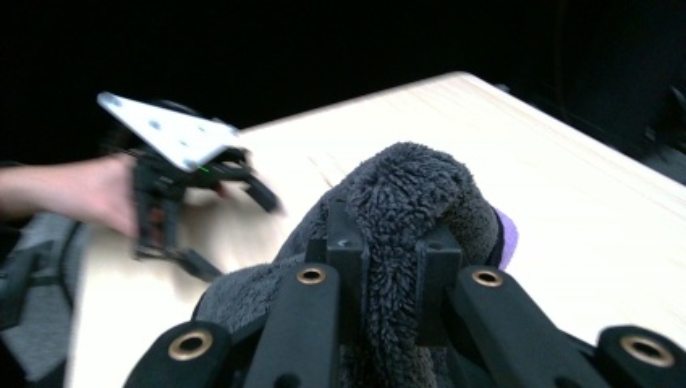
The spot at pixel (576, 63) lies at roughly 1401 mm from the camera.
Seen from the camera, the spot at pixel (34, 324) lies at a depth of 1019 mm.
Seen from the camera, the spot at pixel (575, 42) lies at a depth of 1342 mm.
The spot at pixel (505, 101) and the spot at pixel (575, 42) sit about 1125 mm from each other.
The distance from the camera to the spot at pixel (505, 101) is 533 mm.
From the lens, the spot at pixel (75, 210) is about 313 mm away.
